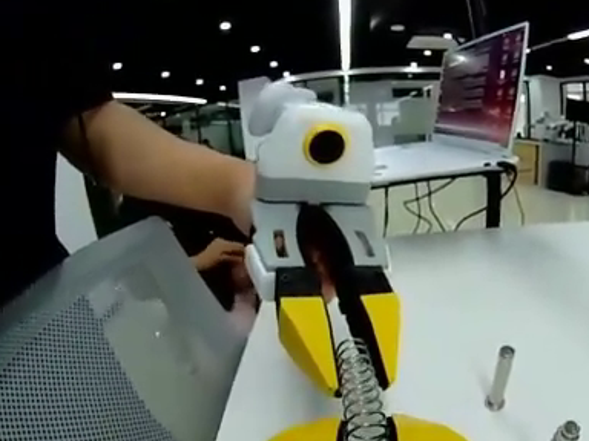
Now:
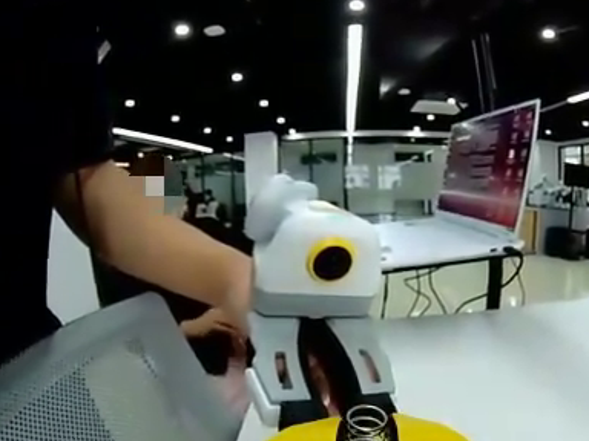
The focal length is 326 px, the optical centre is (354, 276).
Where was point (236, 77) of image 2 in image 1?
[225, 26]
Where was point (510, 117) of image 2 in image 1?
[499, 40]
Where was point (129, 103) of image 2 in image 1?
[117, 66]
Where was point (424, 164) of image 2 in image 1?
[423, 99]
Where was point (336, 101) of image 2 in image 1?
[330, 42]
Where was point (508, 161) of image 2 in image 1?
[499, 82]
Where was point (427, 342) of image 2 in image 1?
[426, 257]
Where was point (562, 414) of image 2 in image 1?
[561, 322]
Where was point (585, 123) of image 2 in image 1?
[586, 60]
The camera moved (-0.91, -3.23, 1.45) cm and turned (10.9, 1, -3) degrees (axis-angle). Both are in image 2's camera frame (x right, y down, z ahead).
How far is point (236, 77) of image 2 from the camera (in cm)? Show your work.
In image 1: (225, 26)
Lens distortion: too large to triangulate
Estimated depth ≈ 347.9 cm
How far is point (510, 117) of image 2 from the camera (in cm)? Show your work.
In image 1: (499, 40)
Lens distortion: too large to triangulate
Estimated depth ≈ 48.7 cm
